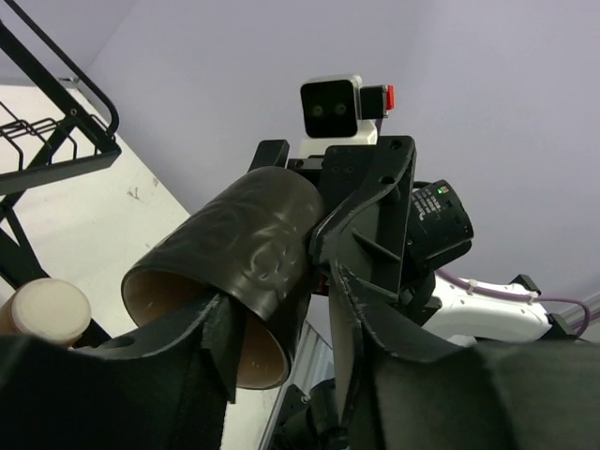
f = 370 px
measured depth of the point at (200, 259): 12.3 cm
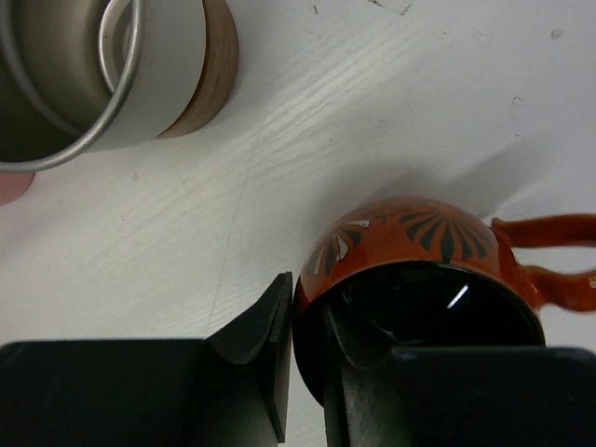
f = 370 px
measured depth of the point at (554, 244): 13.1 cm
